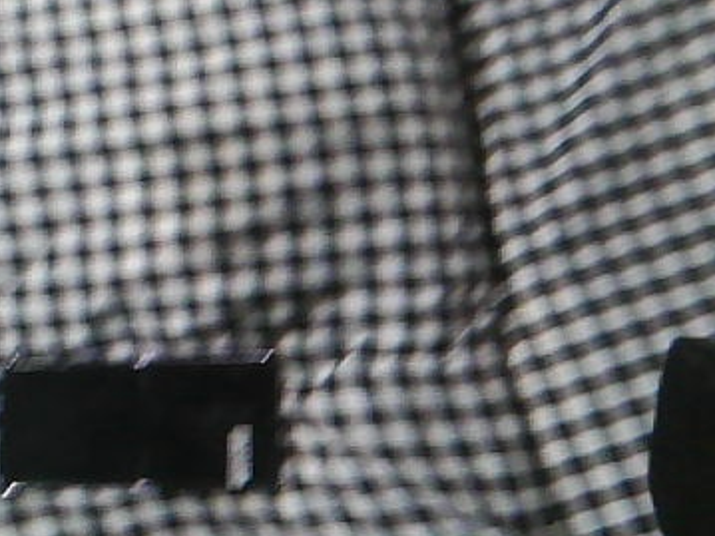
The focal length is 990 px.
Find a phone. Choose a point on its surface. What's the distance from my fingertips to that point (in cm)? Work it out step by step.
Where the fingertips would meet: pixel (307, 414), depth ≈ 12.0 cm
Phone: pixel (138, 425), depth ≈ 56.5 cm
Forward = object depth − fingertip depth = 56.5 − 12.0 = 44.5 cm
Right of the fingertips ≈ -9.6 cm
Down from the fingertips ≈ 11.7 cm
Straight-line distance = √(forward² + right² + down²) = √(44.5² + (-9.6)² + 11.7²) = 47.0 cm
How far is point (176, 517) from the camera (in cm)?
55.3
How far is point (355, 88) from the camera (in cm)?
56.5
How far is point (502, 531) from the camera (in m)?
0.530
